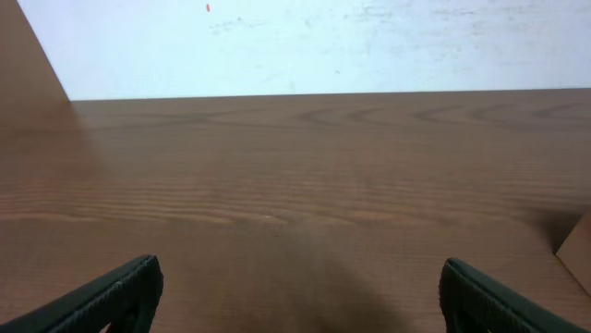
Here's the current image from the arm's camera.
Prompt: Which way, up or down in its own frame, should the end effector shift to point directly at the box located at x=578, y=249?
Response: Down.

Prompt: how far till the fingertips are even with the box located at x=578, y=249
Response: 12.5 centimetres.

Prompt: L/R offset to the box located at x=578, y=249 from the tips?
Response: Right 23.8 centimetres.

